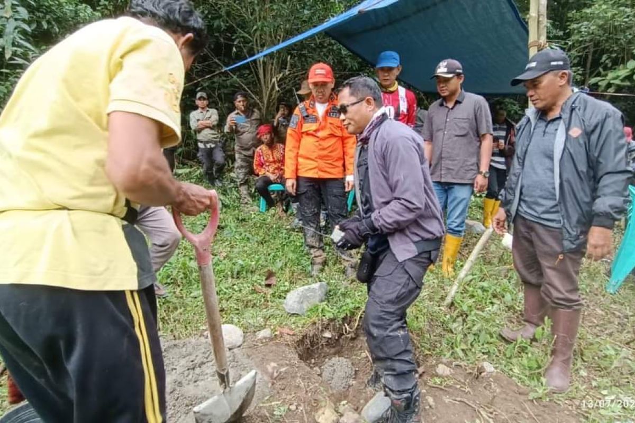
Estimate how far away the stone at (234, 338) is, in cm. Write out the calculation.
Edge pixels: (231, 324), (231, 349)
Actual span ≈ 17.3 cm
Span in pixels = 349 − 324 = 25 px
Focal length ≈ 410 px
Depth = focal length × actual span ÷ span in pixels = 410 × 17.3 ÷ 25 = 283.7 cm
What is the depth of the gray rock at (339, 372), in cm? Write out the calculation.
Edge pixels: (337, 356), (337, 391)
Actual span ≈ 22.8 cm
Span in pixels = 391 − 356 = 35 px
Depth = focal length × actual span ÷ span in pixels = 410 × 22.8 ÷ 35 = 267.1 cm
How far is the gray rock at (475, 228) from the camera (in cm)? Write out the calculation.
Edge pixels: (465, 223), (486, 228)
Actual span ≈ 26.2 cm
Span in pixels = √((486 − 465)² + (228 − 223)²) = 22 px
Depth = focal length × actual span ÷ span in pixels = 410 × 26.2 ÷ 22 = 488.3 cm
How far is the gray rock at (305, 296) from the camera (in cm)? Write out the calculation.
Edge pixels: (284, 308), (327, 288)
Actual span ≈ 37.4 cm
Span in pixels = √((327 − 284)² + (308 − 288)²) = 47 px
Depth = focal length × actual span ÷ span in pixels = 410 × 37.4 ÷ 47 = 326.3 cm
